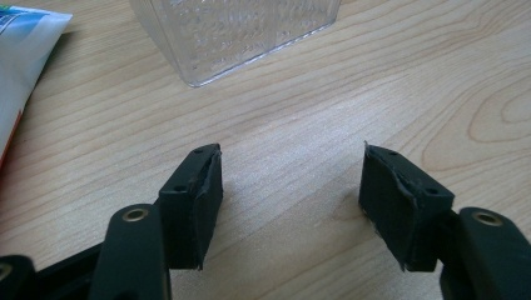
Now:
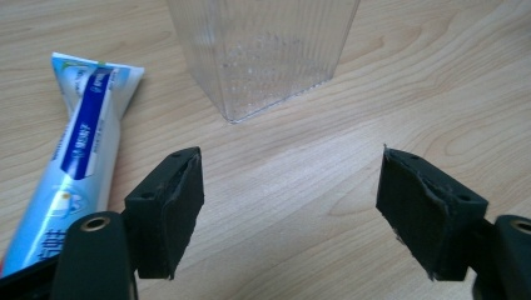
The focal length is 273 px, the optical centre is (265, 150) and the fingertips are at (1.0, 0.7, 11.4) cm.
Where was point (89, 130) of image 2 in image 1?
out of view
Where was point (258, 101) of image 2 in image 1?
[230, 56]
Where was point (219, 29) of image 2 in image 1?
out of view
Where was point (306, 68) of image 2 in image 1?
[296, 10]
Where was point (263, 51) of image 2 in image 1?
out of view
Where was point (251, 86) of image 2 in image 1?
[218, 37]
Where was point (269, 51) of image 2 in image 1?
out of view
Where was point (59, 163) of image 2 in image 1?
out of view
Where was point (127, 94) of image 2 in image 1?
[37, 50]
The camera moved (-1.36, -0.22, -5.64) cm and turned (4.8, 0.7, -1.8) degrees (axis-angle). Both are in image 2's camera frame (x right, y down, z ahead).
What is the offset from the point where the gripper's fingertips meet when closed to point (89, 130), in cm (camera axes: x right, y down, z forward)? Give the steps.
In image 1: out of view, so can't triangulate
Depth by eye ~ 14.3 cm
Right of the camera = (x - centre x) * depth / focal length = (89 - 265) * 14.3 / 273 = -9.2 cm
Down from the camera = (y - centre y) * depth / focal length = (130 - 150) * 14.3 / 273 = -1.0 cm
Offset = (right, down, depth) - fingertips = (-9.2, -1.0, 14.3) - (1.0, 0.7, 11.4) = (-10.2, -1.7, 2.9) cm
Between the fingers? no
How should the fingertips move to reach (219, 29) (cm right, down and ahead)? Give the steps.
In image 1: out of view, so can't triangulate
Depth by eye ~ 13.1 cm
Right of the camera = (x - centre x) * depth / focal length = (219 - 265) * 13.1 / 273 = -2.2 cm
Down from the camera = (y - centre y) * depth / focal length = (29 - 150) * 13.1 / 273 = -5.8 cm
Offset = (right, down, depth) - fingertips = (-2.2, -5.8, 13.1) - (1.0, 0.7, 11.4) = (-3.2, -6.5, 1.7) cm
Between the fingers? no
